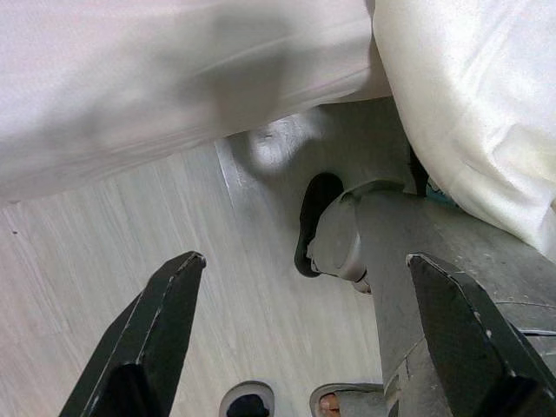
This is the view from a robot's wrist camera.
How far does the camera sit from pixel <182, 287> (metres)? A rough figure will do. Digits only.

0.09

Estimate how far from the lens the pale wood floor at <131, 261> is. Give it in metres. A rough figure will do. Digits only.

0.63

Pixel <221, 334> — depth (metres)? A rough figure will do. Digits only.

0.68

